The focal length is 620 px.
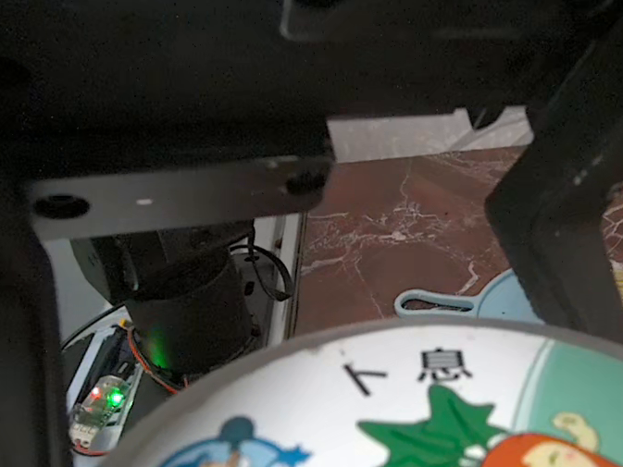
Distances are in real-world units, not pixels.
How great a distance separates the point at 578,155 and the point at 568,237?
0.067 ft

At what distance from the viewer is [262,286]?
0.45 metres

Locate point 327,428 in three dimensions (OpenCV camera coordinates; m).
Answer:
(0.002, 0.022, 0.074)

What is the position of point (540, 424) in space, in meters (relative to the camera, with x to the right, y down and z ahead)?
(0.028, 0.022, 0.070)

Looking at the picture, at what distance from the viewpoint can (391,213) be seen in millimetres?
526

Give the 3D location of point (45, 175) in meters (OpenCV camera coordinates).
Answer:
(-0.037, -0.007, 0.105)

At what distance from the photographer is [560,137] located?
11.2 cm

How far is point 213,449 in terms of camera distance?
74 millimetres

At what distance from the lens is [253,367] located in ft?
0.28

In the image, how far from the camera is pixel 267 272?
46.2cm

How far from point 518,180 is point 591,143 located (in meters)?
0.02

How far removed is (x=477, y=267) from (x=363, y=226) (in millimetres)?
109

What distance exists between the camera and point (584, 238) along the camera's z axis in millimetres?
121

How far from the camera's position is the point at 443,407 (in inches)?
2.96

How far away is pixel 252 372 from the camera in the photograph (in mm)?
86
